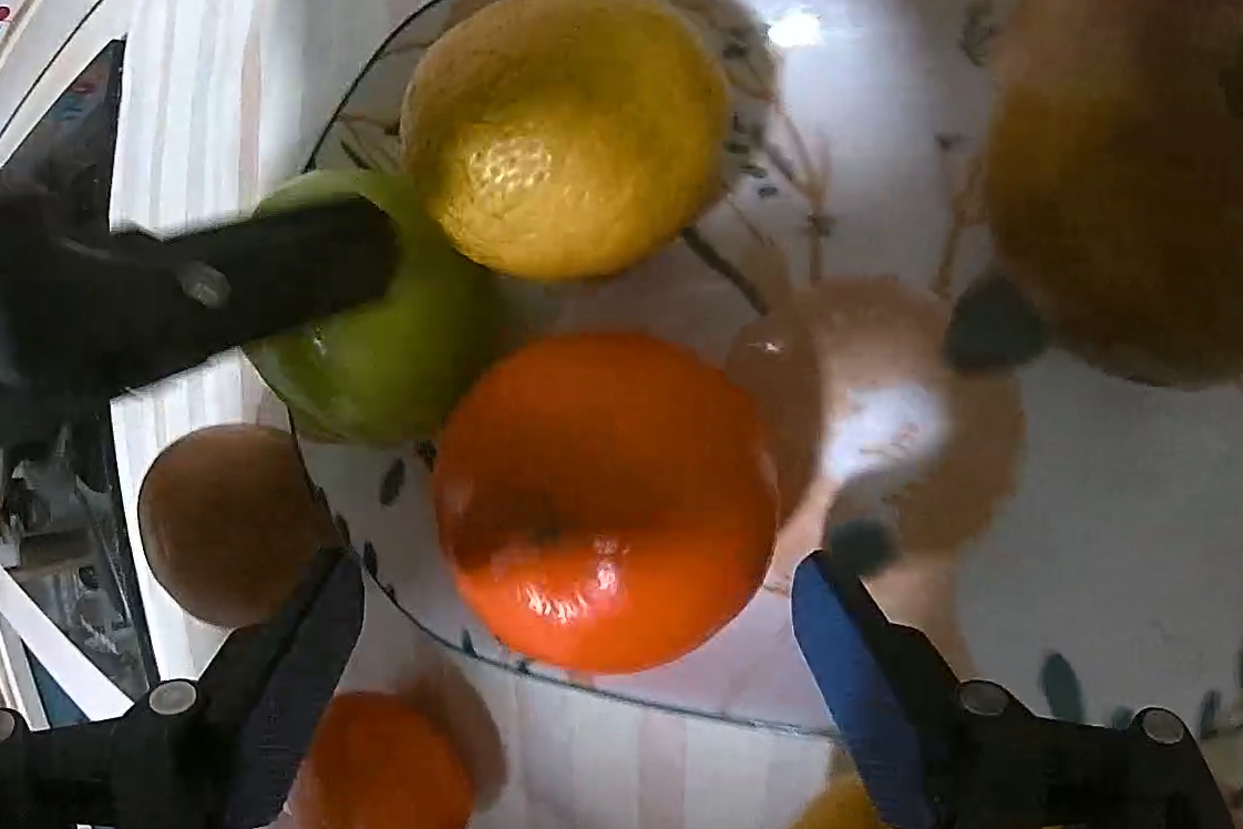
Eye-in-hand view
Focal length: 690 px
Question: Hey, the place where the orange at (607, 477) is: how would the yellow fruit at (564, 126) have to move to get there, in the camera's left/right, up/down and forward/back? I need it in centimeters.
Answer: Right: 0.6 cm, then down: 5.1 cm, then forward: 0.4 cm

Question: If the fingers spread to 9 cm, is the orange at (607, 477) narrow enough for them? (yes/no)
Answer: Yes

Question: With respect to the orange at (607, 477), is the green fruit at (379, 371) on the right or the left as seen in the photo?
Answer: Left

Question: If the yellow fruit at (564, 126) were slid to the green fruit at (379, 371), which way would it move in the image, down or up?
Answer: Down

